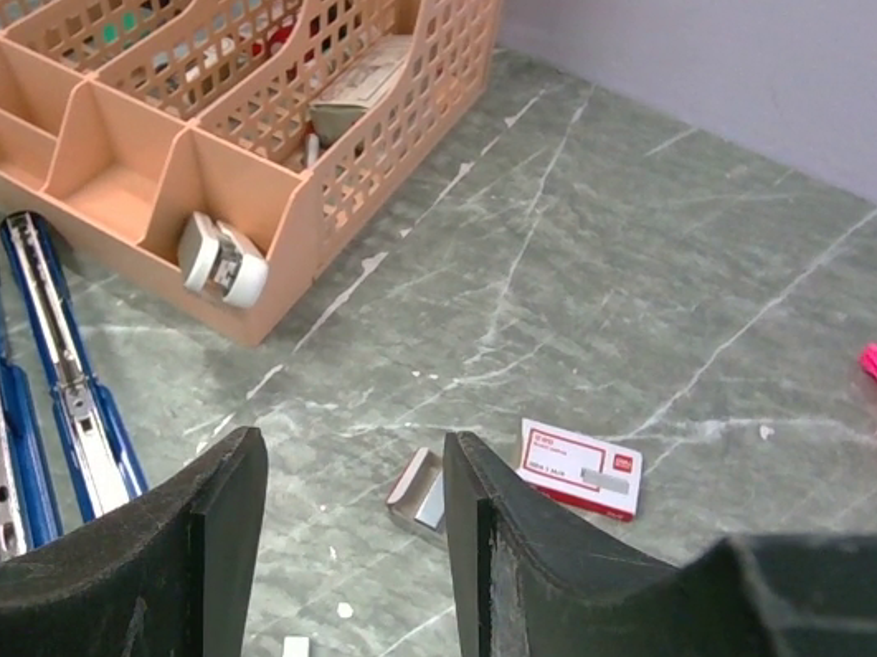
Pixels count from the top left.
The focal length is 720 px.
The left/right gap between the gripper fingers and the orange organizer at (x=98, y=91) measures 16.9 cm to the left.
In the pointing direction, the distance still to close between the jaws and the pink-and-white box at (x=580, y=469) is 12.3 cm.
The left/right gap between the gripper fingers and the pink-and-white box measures 11.3 cm to the right.
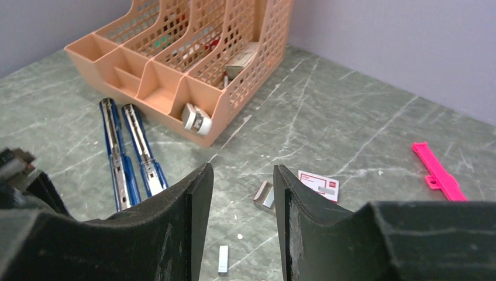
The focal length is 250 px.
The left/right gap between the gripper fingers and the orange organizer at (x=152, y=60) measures 18.0 cm to the left.
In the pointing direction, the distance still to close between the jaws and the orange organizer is 32.7 cm.
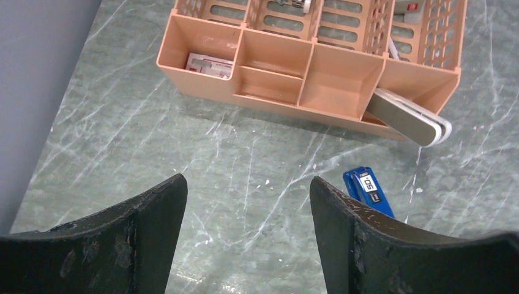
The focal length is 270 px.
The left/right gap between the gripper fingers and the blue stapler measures 13.2 cm to the right.
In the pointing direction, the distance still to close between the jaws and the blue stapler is 8.1 cm.
